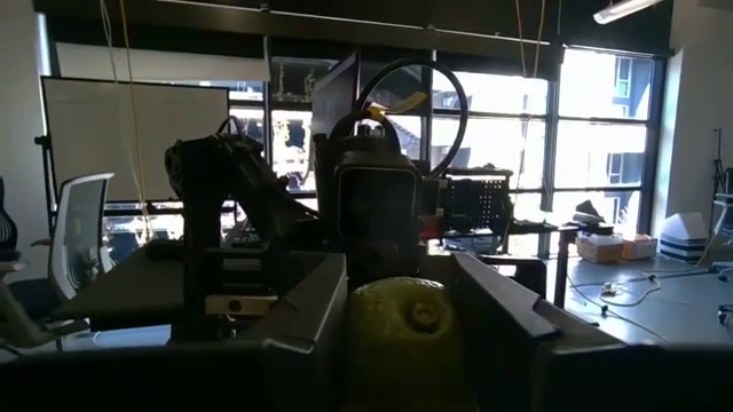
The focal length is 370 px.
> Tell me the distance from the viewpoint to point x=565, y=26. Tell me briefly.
Looking through the camera, point x=565, y=26 is about 418.4 centimetres away.
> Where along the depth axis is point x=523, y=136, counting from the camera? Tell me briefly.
Point x=523, y=136 is at a depth of 438.1 centimetres.
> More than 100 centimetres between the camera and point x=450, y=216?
yes
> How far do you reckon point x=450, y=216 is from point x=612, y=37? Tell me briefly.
The direct distance between point x=450, y=216 and point x=612, y=37 works out to 370.0 centimetres.
